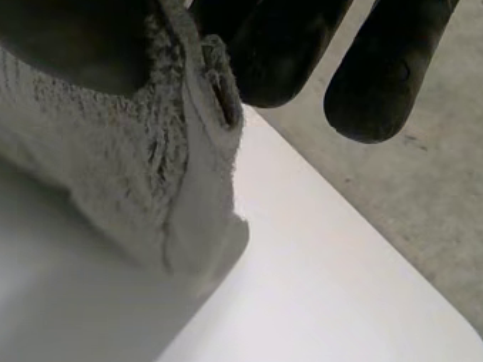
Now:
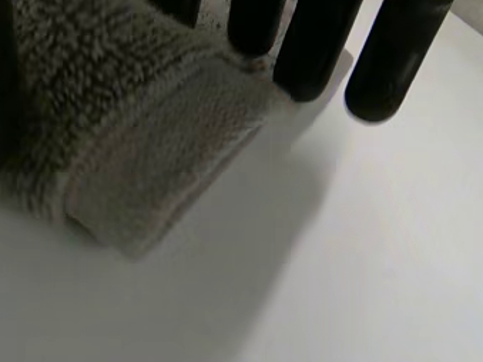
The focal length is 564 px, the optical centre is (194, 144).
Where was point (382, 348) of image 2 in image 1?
out of view
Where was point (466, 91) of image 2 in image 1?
[332, 328]
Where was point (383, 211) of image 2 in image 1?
out of view
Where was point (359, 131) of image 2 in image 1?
out of view
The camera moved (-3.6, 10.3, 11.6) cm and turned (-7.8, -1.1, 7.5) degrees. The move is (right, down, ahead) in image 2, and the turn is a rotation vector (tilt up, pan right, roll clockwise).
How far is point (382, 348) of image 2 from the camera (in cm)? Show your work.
Same point in image 1: out of view, so can't triangulate
Estimated depth ≈ 14.2 cm
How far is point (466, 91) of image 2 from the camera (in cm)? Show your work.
Same point in image 1: (332, 328)
Lens distortion: small
Without the rotation = (332, 328) rotated by (7.8, 1.1, -7.5) degrees = (356, 228)
Disparity in y = 228 - 91 = 137 px
Pixels from centre = 228 - 144 = 84 px
Depth = (focal length × move down - pixels from centre × move ahead) / disparity = (564 × 10.3 - 84 × 11.6) / 137 = (5809.2 - 974.4) / 137 = 4834.8 / 137 = 35.3 cm
